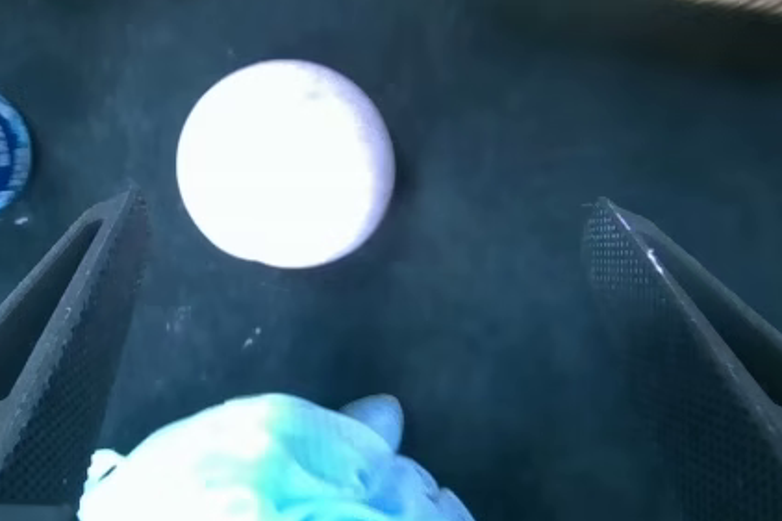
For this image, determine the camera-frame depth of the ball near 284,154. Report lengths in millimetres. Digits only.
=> 173
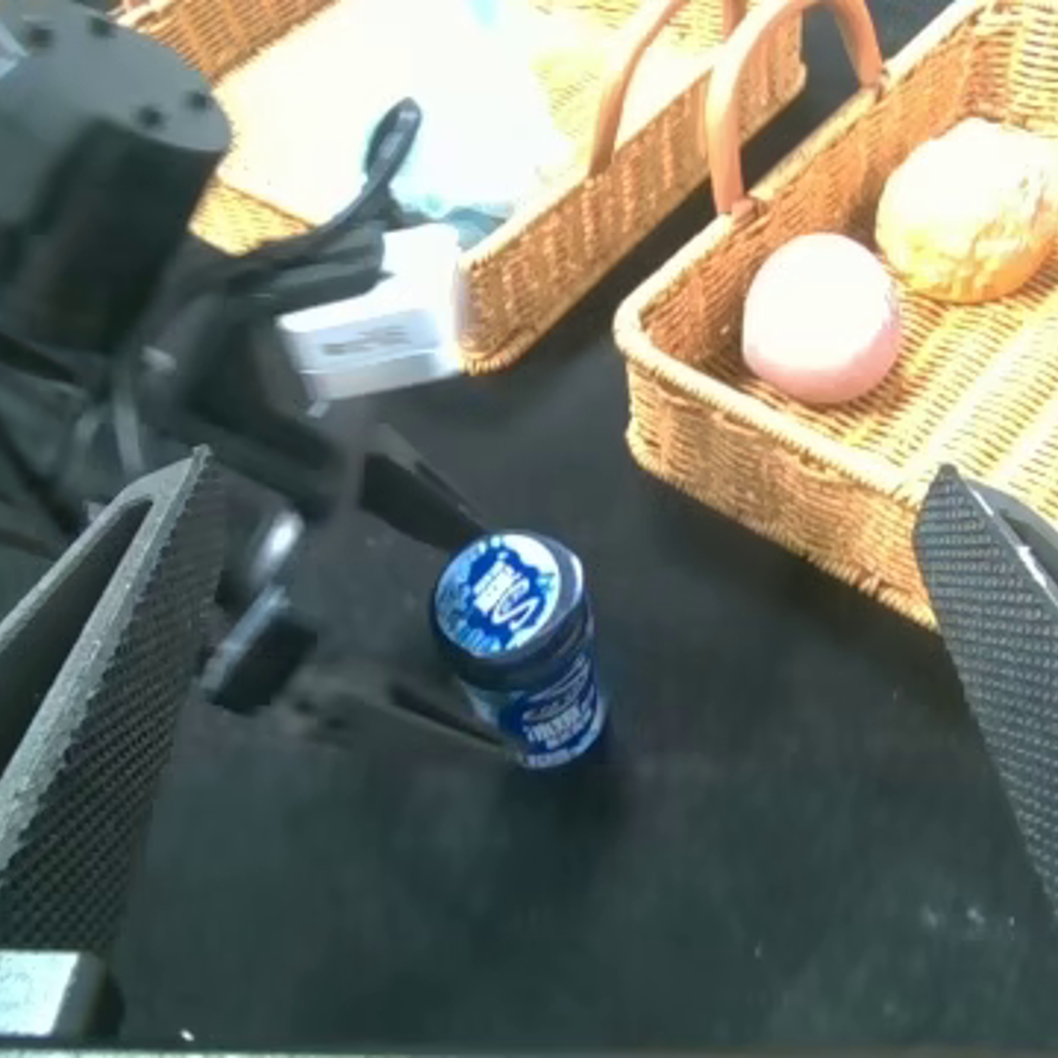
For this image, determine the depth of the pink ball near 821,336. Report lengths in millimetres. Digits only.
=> 383
